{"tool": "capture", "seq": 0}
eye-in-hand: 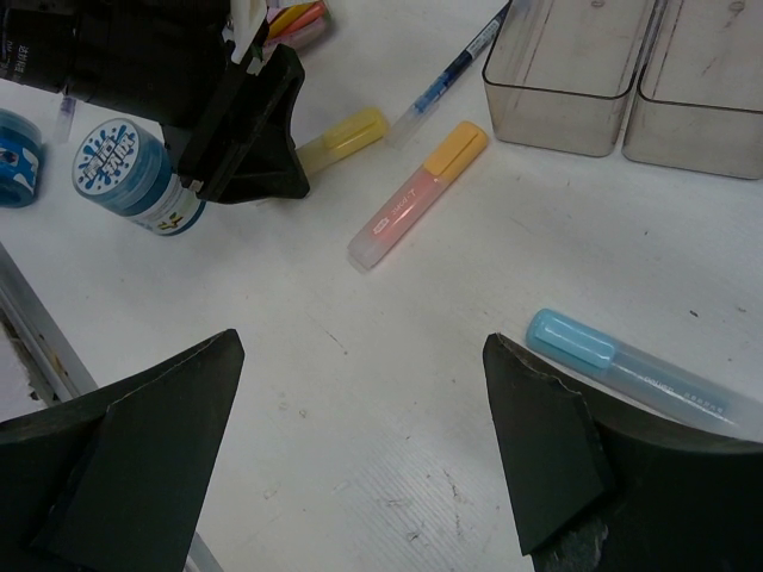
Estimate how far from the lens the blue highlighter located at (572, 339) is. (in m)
Roughly 0.249 m
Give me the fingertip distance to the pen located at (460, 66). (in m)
Roughly 0.260 m
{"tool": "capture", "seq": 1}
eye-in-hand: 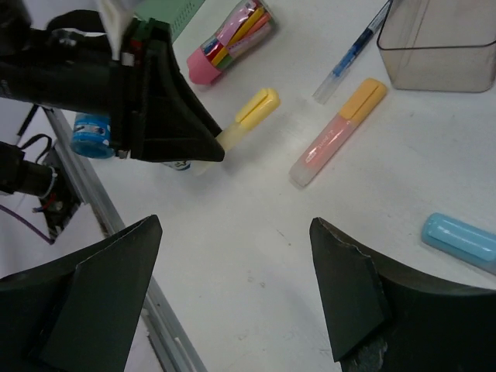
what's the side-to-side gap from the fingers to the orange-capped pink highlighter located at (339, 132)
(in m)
Right by 0.090 m
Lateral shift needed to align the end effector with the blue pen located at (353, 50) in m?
Right by 0.110 m
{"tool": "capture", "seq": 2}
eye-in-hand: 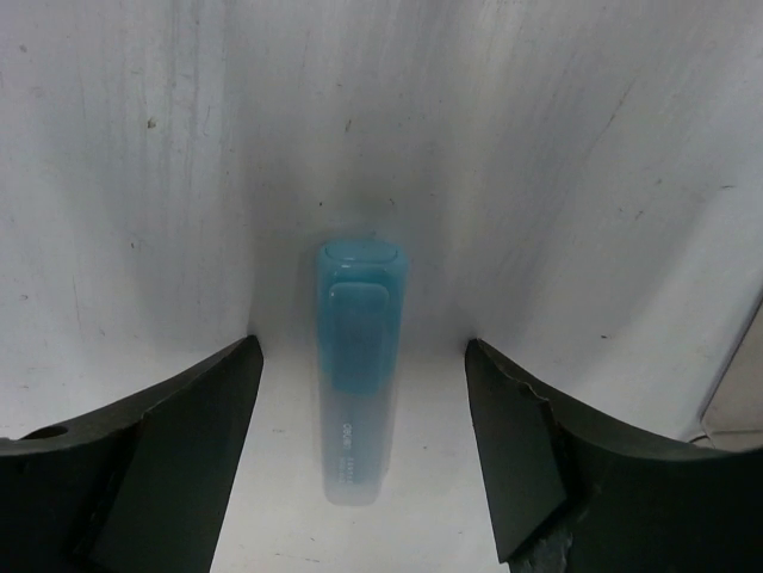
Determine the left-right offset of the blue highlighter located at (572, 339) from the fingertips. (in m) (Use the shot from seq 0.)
Right by 0.108 m
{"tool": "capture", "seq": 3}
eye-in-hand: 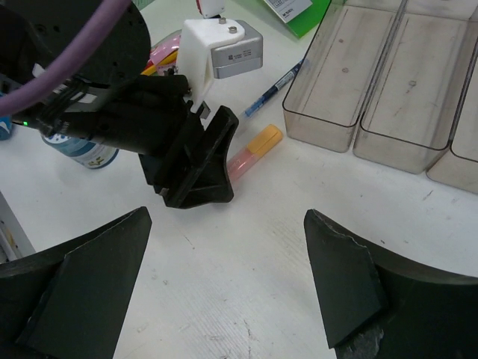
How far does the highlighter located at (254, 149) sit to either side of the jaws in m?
Right by 0.023 m
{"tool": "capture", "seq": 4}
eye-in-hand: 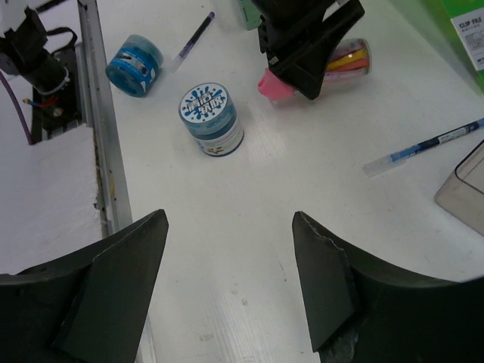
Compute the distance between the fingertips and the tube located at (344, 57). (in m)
Roughly 0.290 m
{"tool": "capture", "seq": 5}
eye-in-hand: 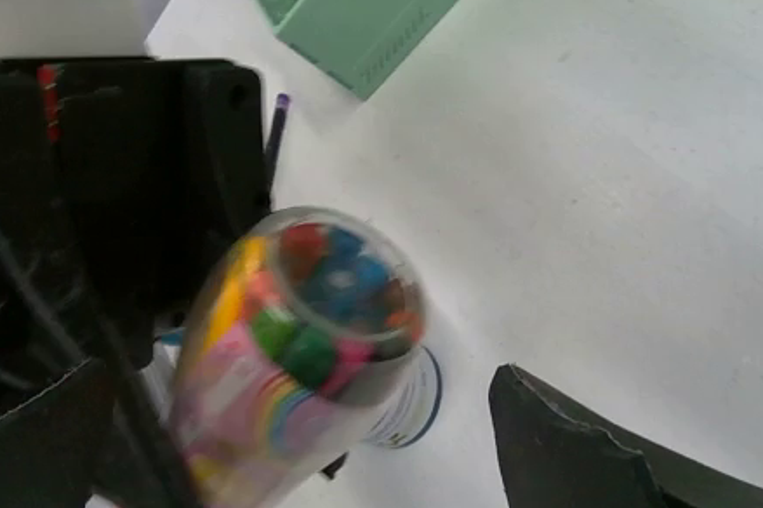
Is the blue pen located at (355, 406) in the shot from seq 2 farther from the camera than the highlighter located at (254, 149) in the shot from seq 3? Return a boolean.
False
